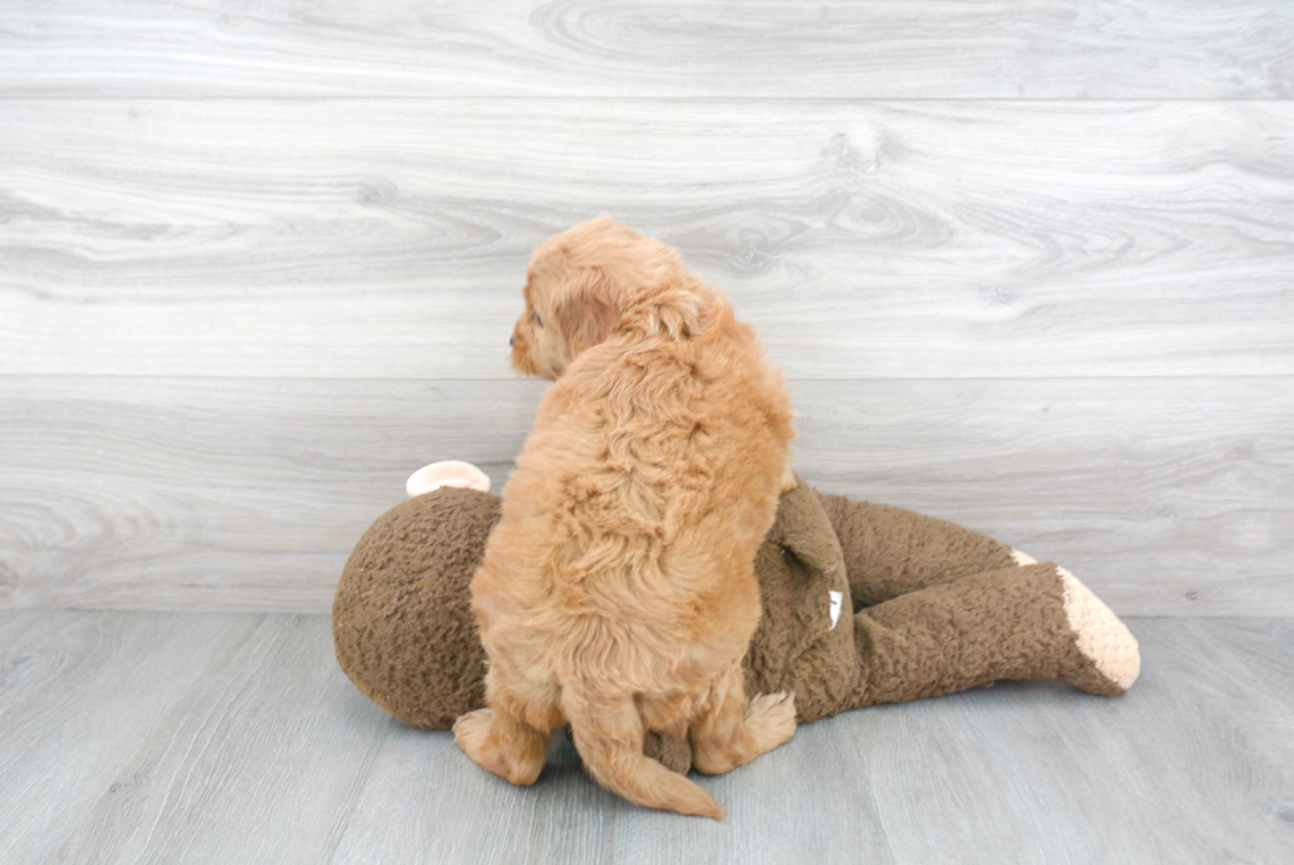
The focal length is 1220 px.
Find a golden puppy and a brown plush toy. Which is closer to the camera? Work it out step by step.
Golden puppy: at (629, 523), depth: about 61.0 cm
Brown plush toy: at (802, 642), depth: about 73.1 cm
Compare the depths: 61.0 < 73.1
Closer to the camera: golden puppy
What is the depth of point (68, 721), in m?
0.758
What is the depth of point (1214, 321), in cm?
83.5
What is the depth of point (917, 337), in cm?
83.9
